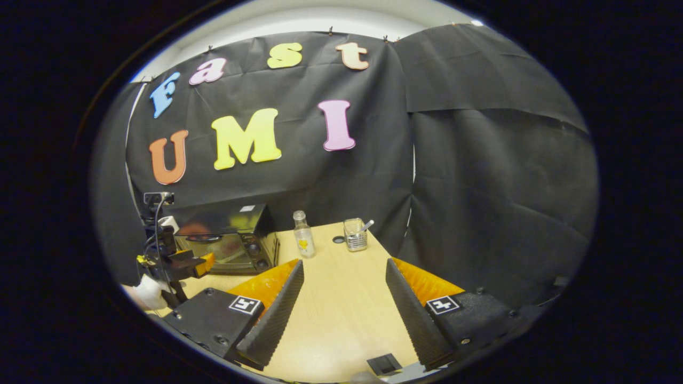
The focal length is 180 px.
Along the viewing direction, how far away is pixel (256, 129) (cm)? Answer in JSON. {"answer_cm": 68.7}
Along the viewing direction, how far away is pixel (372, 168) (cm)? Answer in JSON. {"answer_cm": 88.4}
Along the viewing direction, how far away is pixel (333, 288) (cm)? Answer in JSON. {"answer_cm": 40.9}
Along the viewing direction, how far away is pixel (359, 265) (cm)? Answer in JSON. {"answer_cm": 50.1}
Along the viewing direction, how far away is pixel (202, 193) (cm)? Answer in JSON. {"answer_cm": 66.1}
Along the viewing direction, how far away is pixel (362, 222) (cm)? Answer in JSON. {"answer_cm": 62.3}
